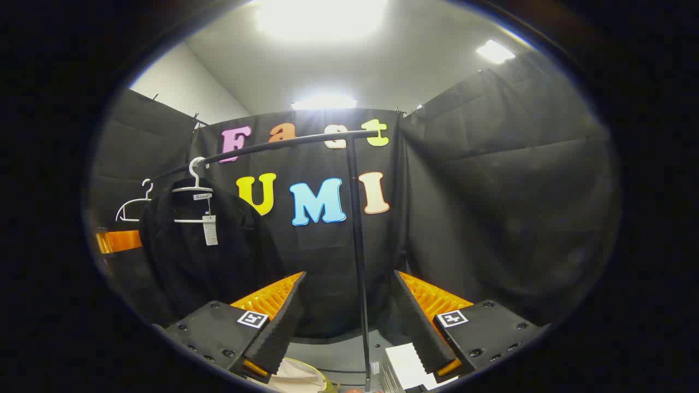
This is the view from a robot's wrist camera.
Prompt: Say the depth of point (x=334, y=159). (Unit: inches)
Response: Somewhere near 43.5 in.

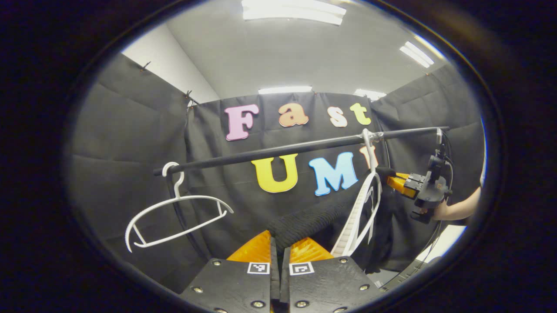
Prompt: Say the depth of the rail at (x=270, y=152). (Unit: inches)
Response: Somewhere near 9.0 in.

